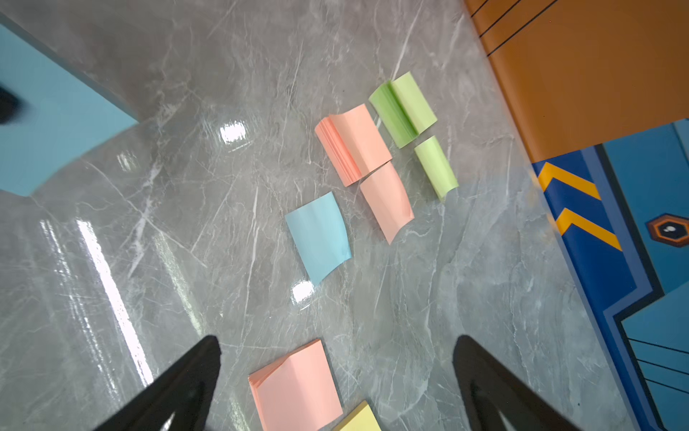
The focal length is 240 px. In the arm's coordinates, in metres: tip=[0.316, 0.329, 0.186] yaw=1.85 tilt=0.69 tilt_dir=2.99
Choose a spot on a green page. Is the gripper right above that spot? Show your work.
Green page: pixel (436, 167)
Going straight down, the gripper lands at: (284, 286)
Gap right in the image ≈ 0.202 m
Gap up in the image ≈ 0.143 m
Image right, in the arm's axes = (cos(yaw), sin(yaw)) = (cos(1.85), sin(1.85)) = (-0.276, 0.961)
Image up, in the arm's axes = (-sin(yaw), cos(yaw)) = (-0.961, -0.276)
Move = gap right × image right + gap up × image up = 0.202 × (-0.276, 0.961) + 0.143 × (-0.961, -0.276) = (-0.193, 0.155) m
Target = tip + move = (0.316, 0.329) + (-0.193, 0.155) = (0.123, 0.484) m
Distance to move = √((-0.193)² + 0.155²) = 0.248 m
Lined up (within 0.02 m)? 0.248 ≥ 0.02, so no
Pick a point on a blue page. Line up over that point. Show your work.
Blue page: pixel (320, 236)
Going straight down, the gripper lands at: (284, 286)
Gap right in the image ≈ 0.036 m
Gap up in the image ≈ 0.050 m
Image right, in the arm's axes = (cos(yaw), sin(yaw)) = (cos(1.85), sin(1.85)) = (-0.276, 0.961)
Image up, in the arm's axes = (-sin(yaw), cos(yaw)) = (-0.961, -0.276)
Move = gap right × image right + gap up × image up = 0.036 × (-0.276, 0.961) + 0.050 × (-0.961, -0.276) = (-0.058, 0.021) m
Target = tip + move = (0.316, 0.329) + (-0.058, 0.021) = (0.258, 0.350) m
Distance to move = √((-0.058)² + 0.021²) = 0.062 m
Lined up to begin with (within 0.02 m)? 0.062 ≥ 0.02, so no
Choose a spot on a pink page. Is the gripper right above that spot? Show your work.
Pink page: pixel (388, 202)
Going straight down, the gripper lands at: (284, 286)
Gap right in the image ≈ 0.130 m
Gap up in the image ≈ 0.095 m
Image right, in the arm's axes = (cos(yaw), sin(yaw)) = (cos(1.85), sin(1.85)) = (-0.276, 0.961)
Image up, in the arm's axes = (-sin(yaw), cos(yaw)) = (-0.961, -0.276)
Move = gap right × image right + gap up × image up = 0.130 × (-0.276, 0.961) + 0.095 × (-0.961, -0.276) = (-0.127, 0.099) m
Target = tip + move = (0.316, 0.329) + (-0.127, 0.099) = (0.189, 0.428) m
Distance to move = √((-0.127)² + 0.099²) = 0.161 m
Lined up (within 0.02 m)? 0.161 ≥ 0.02, so no
